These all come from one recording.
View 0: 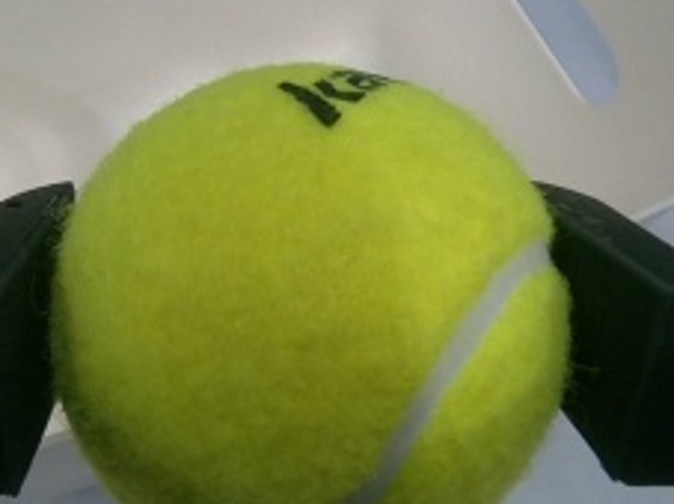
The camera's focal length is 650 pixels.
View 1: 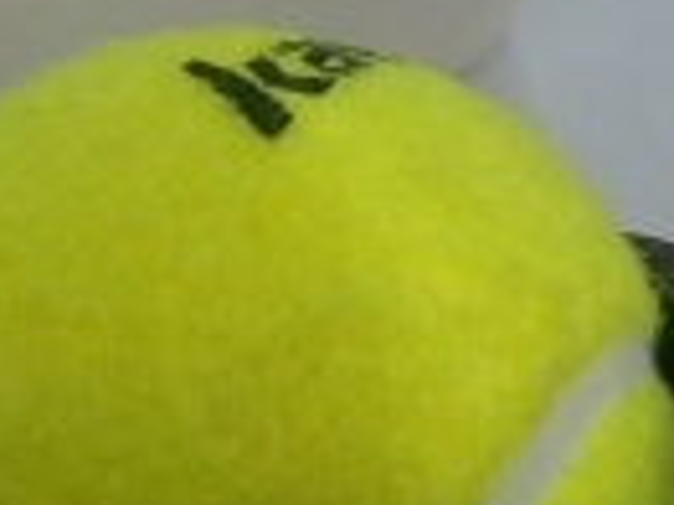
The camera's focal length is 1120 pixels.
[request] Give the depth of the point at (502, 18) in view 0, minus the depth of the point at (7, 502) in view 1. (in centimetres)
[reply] 18.0 cm
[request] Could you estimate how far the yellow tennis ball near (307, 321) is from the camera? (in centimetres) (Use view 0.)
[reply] 6.7 cm
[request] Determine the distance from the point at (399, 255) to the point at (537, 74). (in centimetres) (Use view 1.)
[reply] 20.5 cm
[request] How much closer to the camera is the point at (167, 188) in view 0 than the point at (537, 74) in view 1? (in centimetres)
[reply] 19.7 cm
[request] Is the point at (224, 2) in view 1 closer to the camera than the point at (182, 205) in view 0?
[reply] no
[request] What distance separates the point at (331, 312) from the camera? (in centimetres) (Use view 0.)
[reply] 6.8 cm
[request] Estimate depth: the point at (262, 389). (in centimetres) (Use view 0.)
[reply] 6.7 cm
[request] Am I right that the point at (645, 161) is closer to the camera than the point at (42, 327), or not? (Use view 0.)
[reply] no
